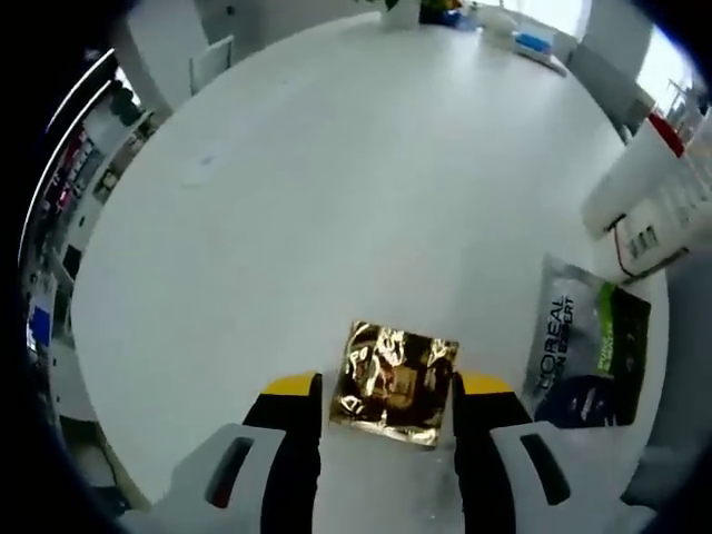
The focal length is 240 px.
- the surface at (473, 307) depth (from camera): 5.3 inches.
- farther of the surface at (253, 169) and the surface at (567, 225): The surface at (253, 169).
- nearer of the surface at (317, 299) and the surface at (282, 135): The surface at (317, 299).
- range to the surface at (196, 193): 7.7 inches.
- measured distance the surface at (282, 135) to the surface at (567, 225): 11.7 inches.
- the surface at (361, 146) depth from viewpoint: 7.5 inches.
